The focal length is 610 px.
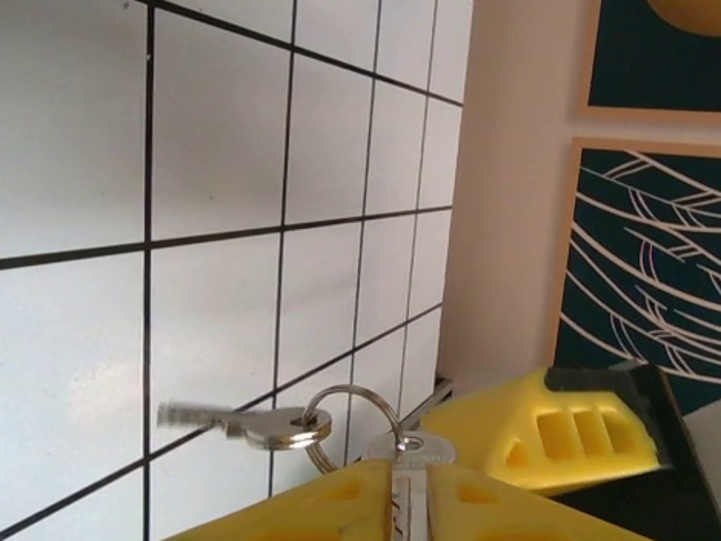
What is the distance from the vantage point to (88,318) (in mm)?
246

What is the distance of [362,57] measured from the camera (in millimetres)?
403

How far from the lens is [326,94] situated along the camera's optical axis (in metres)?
0.372

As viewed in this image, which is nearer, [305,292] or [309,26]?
[309,26]

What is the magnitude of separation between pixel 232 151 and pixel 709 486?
247 mm

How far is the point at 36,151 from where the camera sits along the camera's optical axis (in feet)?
0.710

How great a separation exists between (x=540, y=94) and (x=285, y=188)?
14.66 inches

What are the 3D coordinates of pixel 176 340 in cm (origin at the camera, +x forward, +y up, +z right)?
(29.2, -3.3, -8.6)

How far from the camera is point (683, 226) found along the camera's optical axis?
0.573 metres

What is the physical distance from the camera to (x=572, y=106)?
1.972 ft

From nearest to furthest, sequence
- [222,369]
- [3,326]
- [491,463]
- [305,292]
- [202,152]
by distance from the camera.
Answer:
[491,463], [3,326], [202,152], [222,369], [305,292]

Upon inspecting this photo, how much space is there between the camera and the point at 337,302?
16.84 inches

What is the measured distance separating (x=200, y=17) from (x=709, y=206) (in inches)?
19.66

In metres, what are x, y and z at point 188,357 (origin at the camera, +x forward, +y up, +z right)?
(0.301, -0.042, -0.083)

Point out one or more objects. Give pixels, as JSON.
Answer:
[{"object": "key", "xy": [274, 428]}]

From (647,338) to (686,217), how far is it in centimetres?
12.7

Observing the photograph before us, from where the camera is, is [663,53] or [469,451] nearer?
[469,451]

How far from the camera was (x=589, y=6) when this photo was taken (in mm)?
582
